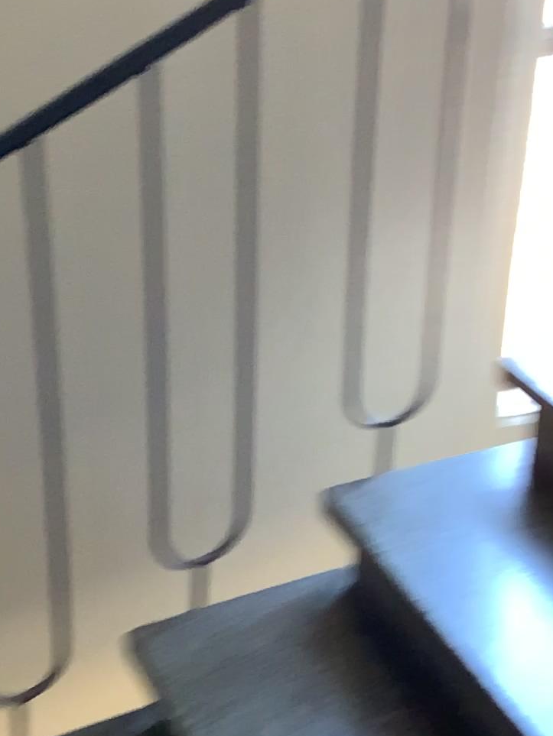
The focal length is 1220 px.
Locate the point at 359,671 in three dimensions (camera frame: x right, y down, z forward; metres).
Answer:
(0.12, 0.43, 1.80)

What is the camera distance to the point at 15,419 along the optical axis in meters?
2.05

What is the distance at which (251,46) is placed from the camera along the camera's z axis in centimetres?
164

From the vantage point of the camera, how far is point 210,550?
92.4 inches

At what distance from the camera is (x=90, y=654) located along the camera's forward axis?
235 centimetres

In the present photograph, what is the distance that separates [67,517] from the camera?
86.3 inches

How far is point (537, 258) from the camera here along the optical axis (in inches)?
81.3

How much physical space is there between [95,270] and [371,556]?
2.09 ft

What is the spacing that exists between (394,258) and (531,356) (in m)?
0.34

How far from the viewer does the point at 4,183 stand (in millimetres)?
1851

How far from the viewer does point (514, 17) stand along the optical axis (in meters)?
2.25

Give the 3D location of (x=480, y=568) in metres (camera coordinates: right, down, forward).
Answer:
(0.29, 0.28, 1.76)

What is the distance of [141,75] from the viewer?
1.81 metres

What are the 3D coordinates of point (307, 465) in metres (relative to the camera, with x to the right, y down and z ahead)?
(0.06, 0.18, 2.33)
